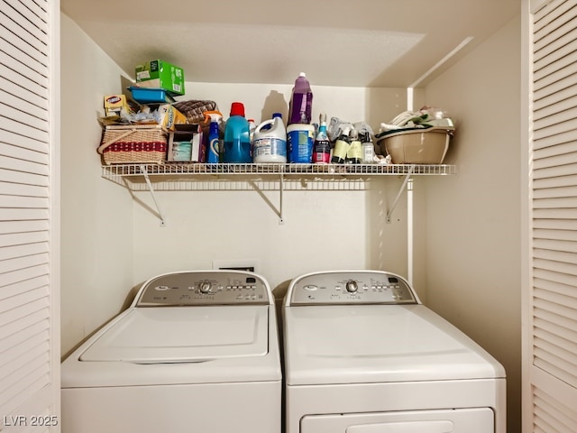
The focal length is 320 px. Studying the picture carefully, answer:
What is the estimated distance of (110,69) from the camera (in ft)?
5.17

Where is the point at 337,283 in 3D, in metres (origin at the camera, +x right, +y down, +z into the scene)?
(0.26, 0.36, 1.69)

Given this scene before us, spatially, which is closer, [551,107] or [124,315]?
[551,107]

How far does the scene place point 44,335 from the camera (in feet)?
2.93

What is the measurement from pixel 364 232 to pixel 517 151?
0.88 metres

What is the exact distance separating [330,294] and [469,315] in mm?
676

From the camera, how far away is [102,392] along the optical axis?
3.17 ft

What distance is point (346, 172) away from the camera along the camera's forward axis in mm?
1642

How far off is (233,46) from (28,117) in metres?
0.93

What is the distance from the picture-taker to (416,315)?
1473 mm

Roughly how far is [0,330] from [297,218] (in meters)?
1.40

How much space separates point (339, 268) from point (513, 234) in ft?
3.00

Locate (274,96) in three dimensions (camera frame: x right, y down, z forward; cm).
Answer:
(-8, -71, 188)

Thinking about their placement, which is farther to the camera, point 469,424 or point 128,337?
point 128,337

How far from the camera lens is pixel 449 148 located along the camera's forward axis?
171 cm

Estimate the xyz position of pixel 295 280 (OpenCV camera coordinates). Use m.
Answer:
(0.04, 0.35, 1.71)

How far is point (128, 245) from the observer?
5.82ft

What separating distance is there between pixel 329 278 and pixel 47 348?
47.8 inches

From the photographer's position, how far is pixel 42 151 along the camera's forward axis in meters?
0.88

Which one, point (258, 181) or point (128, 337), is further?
point (258, 181)

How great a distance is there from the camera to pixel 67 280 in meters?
1.22

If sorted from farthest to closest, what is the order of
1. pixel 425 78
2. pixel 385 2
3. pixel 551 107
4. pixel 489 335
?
pixel 425 78 → pixel 489 335 → pixel 385 2 → pixel 551 107

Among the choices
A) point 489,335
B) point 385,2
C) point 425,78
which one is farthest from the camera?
point 425,78
